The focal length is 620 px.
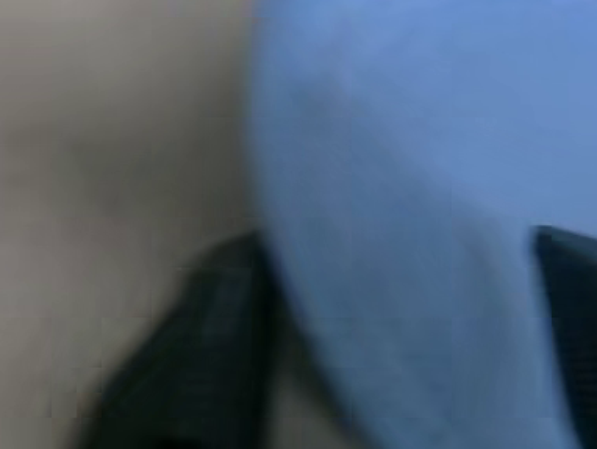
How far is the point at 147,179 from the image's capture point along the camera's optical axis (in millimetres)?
113

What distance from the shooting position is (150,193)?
4.40 inches

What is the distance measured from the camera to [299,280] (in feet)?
0.319

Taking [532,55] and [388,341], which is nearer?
[388,341]

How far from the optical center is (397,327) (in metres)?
0.102

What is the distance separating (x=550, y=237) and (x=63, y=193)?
82 mm

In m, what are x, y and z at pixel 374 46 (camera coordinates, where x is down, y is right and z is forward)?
(-0.041, 0.017, 0.138)

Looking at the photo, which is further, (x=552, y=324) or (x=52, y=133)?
(x=52, y=133)

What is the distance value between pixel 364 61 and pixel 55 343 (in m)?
0.083

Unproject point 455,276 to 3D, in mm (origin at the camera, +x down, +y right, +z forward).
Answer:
(10, 29, 114)

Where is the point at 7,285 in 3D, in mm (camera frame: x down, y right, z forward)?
(10, -46, 102)

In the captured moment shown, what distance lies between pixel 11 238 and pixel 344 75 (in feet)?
0.233

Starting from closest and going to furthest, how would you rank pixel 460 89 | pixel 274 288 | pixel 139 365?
pixel 139 365
pixel 274 288
pixel 460 89

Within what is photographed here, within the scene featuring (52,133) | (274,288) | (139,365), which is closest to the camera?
(139,365)

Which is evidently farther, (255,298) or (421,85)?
(421,85)

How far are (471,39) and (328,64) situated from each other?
1.78 inches

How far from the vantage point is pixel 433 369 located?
3.91 inches

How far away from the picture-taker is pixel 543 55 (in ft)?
0.531

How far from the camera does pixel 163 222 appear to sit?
110 millimetres

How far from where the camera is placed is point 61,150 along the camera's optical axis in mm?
113

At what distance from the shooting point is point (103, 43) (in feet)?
0.404

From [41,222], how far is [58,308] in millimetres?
15

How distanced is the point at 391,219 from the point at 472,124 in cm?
4.0
